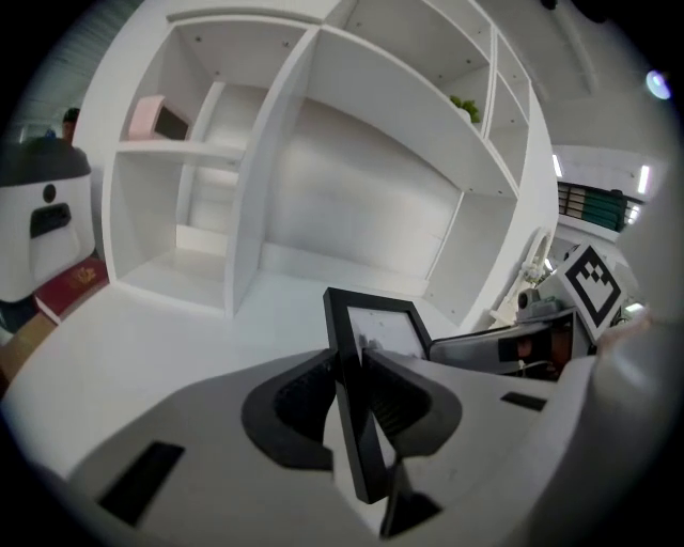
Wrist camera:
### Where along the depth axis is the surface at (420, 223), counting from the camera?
Around 59.6 cm

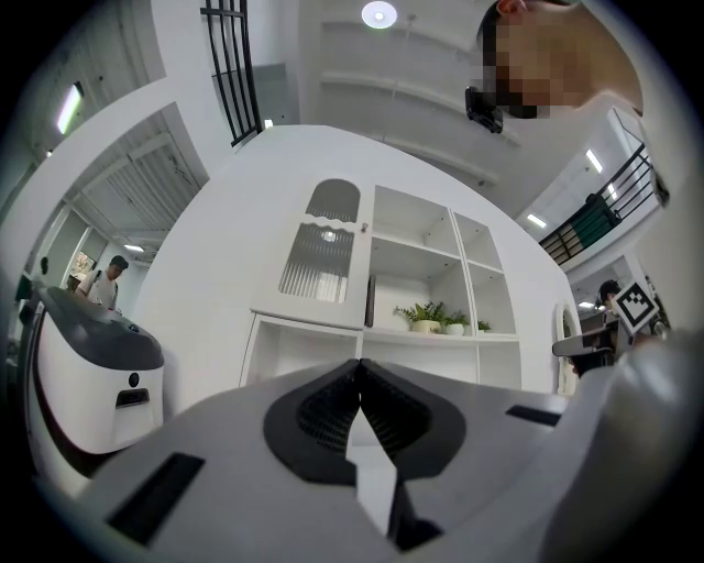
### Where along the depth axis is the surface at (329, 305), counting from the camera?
Around 42.2 cm

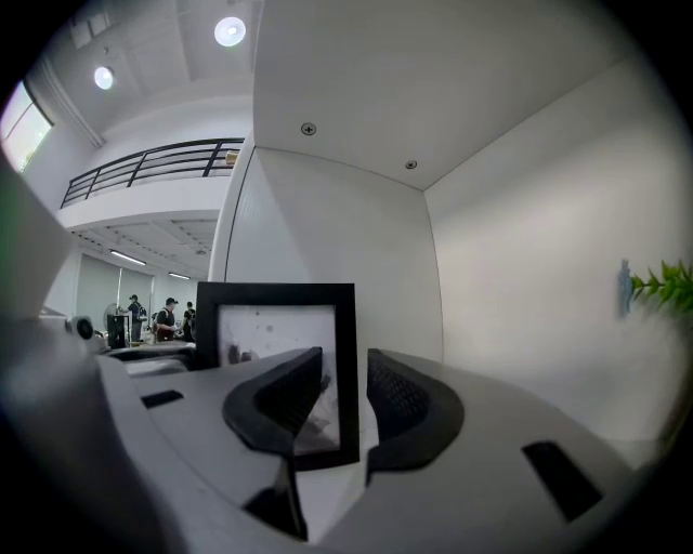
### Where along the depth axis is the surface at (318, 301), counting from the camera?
Around 11.1 cm

